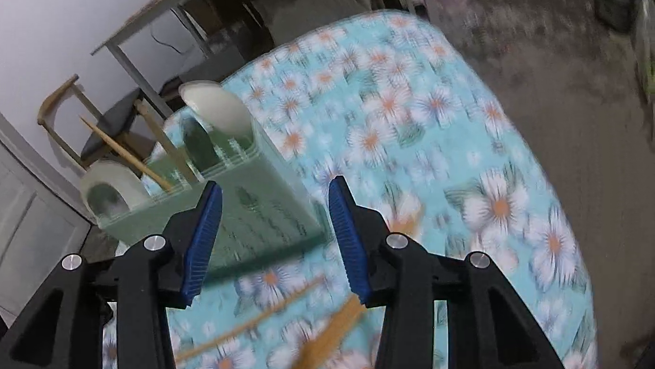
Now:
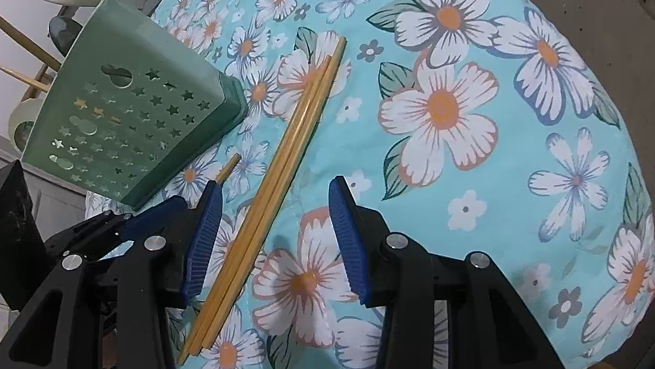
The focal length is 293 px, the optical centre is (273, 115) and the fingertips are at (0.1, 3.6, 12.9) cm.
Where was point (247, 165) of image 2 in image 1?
[330, 285]
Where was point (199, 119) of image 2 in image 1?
[294, 240]
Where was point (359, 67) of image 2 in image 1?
[433, 232]
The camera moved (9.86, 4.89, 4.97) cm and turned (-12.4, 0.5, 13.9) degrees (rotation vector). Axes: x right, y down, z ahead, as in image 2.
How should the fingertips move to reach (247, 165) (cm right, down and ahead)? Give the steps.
Match in image 1: (330, 285)
Lens distortion: too large to triangulate
Estimated depth ≈ 20.4 cm
Right of the camera = (x - centre x) * depth / focal length = (247 - 273) * 20.4 / 293 = -1.8 cm
Down from the camera = (y - centre y) * depth / focal length = (165 - 115) * 20.4 / 293 = 3.5 cm
From the fingertips = (right, down, depth) - fingertips = (-1.8, 3.5, 20.4) - (0.1, 3.6, 12.9) = (-1.9, -0.1, 7.5) cm
Is that point where the fingertips would close? no
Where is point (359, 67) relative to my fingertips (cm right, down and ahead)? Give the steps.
Match in image 1: (433, 232)
Lens distortion: too large to triangulate
Estimated depth ≈ 17.9 cm
Right of the camera ≈ 5.5 cm
Down from the camera ≈ -3.1 cm
From the fingertips = (right, down, depth) - fingertips = (5.5, -3.1, 17.9) - (0.1, 3.6, 12.9) = (5.4, -6.7, 5.0) cm
Is that point where the fingertips would close? no
